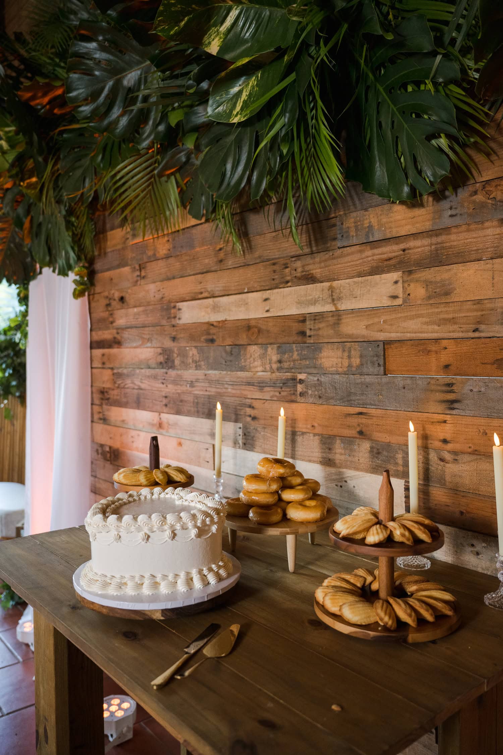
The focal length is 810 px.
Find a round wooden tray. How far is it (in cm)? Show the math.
Location: (159, 605)
Endpoints: (82, 603), (228, 594)
Size in the image = sqrt((228 - 82)^2 + (603 - 594)^2) = 146 px
Physical size ≈ 29.5 cm
Depth = focal length * physical size / size in the image = 810 * 29.5 / 146 = 163.7 cm
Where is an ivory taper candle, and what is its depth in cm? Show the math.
Location: (413, 469)
Endpoints: (411, 422), (414, 512)
Size in the image = sqrt((414 - 411)^2 + (512 - 422)^2) = 90 px
Physical size ≈ 21.2 cm
Depth = focal length * physical size / size in the image = 810 * 21.2 / 90 = 190.8 cm
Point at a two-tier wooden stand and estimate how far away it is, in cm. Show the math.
Location: (388, 581)
Endpoints: (385, 469), (399, 639)
Size in the image = sqrt((399 - 385)^2 + (639 - 469)^2) = 171 px
Physical size ≈ 32.1 cm
Depth = focal length * physical size / size in the image = 810 * 32.1 / 171 = 152.1 cm
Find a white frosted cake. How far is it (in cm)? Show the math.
Location: (155, 544)
Endpoints: (91, 551), (221, 535)
Size in the image = sqrt((221 - 91)^2 + (551 - 535)^2) = 131 px
Physical size ≈ 27.2 cm
Depth = focal length * physical size / size in the image = 810 * 27.2 / 131 = 168.2 cm
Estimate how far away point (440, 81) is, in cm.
177.7
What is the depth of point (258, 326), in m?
2.557
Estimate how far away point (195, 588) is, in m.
1.667
